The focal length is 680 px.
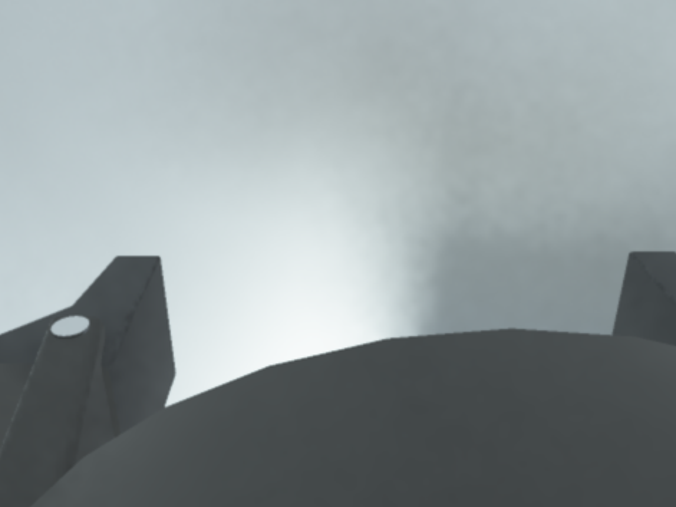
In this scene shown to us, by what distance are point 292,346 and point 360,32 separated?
0.084 metres

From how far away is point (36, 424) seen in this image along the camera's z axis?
2.68 inches

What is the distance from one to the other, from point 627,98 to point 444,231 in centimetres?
5.0

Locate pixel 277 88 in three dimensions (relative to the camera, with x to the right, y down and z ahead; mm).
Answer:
(-13, -37, 152)

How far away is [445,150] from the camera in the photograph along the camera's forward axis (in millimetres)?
159

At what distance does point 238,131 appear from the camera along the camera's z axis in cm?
15.7

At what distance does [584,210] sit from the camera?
0.166 metres

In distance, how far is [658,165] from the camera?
0.528ft

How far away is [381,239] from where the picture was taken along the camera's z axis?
6.68 inches

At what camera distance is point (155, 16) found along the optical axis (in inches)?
5.70

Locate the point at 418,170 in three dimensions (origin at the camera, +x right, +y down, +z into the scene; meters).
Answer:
(0.019, -0.020, 0.161)

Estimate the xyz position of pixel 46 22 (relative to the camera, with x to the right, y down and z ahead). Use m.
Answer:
(-0.063, -0.050, 0.145)

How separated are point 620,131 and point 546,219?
0.026 meters

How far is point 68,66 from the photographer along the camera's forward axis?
0.491 feet

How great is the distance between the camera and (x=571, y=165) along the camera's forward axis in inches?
6.34
